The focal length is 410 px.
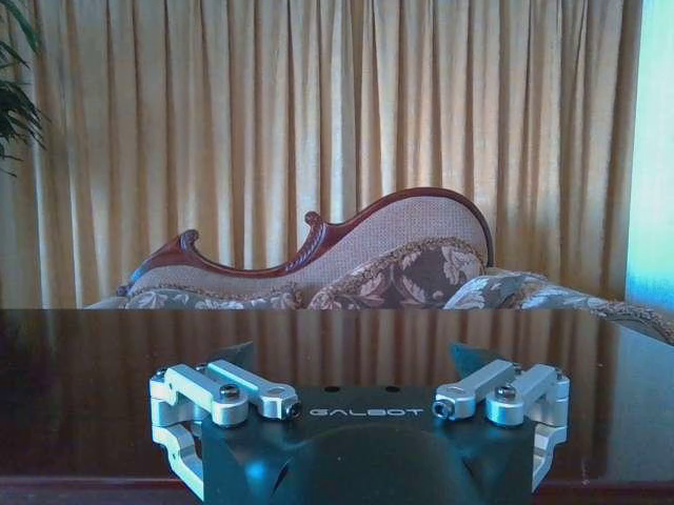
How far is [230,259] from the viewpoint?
2390 mm

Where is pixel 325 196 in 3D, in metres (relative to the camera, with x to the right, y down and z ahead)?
(-0.040, -0.337, 2.367)

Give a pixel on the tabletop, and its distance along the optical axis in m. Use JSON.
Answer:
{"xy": [84, 379], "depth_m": 0.419}

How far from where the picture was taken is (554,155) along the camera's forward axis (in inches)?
91.62

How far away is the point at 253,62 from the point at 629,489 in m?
2.474

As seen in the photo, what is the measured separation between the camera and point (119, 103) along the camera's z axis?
2.330m

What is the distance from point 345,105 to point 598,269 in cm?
176.2

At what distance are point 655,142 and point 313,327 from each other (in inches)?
79.10

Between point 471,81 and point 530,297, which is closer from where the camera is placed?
point 530,297

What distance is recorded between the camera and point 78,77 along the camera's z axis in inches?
91.07

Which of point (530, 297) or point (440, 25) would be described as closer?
point (530, 297)

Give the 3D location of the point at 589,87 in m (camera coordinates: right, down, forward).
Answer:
(1.470, -0.961, 2.345)

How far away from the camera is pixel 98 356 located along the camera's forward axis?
483 mm

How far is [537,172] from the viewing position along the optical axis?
2.401m

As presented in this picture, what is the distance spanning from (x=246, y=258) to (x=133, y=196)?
2.473ft

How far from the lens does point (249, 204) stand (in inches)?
93.73

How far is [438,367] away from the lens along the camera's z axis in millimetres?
447
